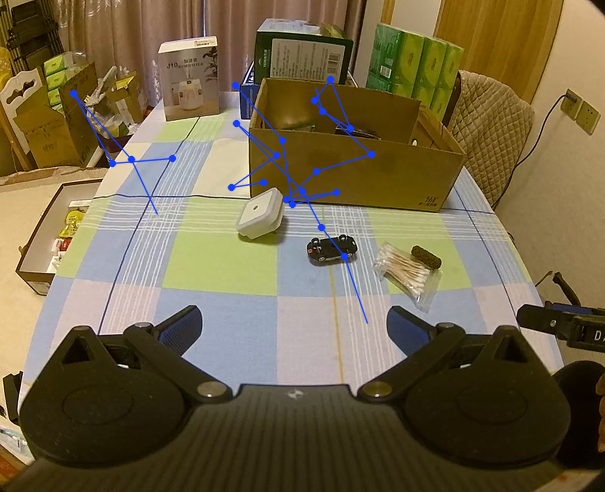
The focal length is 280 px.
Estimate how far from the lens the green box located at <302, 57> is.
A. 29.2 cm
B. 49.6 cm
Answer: B
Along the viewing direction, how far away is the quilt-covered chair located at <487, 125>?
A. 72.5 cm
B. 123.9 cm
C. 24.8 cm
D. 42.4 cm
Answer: A
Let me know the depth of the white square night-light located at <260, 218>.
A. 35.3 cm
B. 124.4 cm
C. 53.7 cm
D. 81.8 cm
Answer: A
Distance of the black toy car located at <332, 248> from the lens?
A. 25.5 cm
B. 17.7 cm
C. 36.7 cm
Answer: C
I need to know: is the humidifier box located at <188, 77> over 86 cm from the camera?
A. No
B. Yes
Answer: A
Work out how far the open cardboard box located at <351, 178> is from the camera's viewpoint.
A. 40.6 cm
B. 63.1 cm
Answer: A
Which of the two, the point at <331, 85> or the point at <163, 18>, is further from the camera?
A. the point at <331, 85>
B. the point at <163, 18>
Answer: B
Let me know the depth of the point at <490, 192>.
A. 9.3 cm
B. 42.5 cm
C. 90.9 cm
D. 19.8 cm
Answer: C
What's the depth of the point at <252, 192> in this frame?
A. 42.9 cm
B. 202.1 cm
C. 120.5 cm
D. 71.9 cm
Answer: A
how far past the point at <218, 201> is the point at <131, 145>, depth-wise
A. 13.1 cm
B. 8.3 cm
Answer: B
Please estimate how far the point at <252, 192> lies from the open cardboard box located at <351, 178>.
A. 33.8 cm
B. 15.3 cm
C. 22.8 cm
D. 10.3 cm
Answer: B
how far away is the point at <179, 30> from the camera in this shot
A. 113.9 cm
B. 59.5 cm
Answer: A
